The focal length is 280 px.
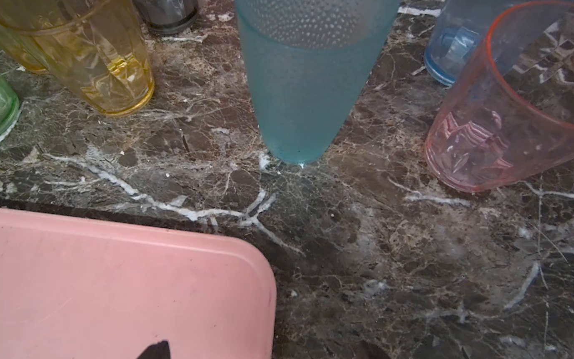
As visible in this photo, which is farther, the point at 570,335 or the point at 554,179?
the point at 554,179

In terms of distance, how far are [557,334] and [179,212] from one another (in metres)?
0.267

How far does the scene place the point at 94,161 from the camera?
0.226 metres

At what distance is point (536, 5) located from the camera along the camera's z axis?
0.585 feet

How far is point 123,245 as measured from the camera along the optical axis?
196 millimetres

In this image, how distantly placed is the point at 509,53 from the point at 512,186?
0.312 ft

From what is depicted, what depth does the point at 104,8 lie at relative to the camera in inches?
6.81

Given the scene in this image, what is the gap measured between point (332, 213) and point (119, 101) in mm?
194

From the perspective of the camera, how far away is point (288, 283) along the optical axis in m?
0.196

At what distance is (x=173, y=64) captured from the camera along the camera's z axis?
0.899 feet

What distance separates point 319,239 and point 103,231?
161 mm

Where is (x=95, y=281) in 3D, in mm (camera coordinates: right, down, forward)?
(-136, 68, 184)

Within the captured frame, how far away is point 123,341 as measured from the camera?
17.1 cm

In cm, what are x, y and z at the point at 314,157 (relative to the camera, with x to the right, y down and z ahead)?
(2.1, -1.5, 22.9)

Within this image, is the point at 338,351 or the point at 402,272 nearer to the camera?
the point at 338,351

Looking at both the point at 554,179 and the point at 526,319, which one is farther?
the point at 554,179

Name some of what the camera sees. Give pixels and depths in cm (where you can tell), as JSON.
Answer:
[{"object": "tray", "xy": [36, 286], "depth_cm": 18.0}, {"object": "teal glass", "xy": [301, 82]}]

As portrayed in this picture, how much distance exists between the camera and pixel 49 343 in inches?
6.56
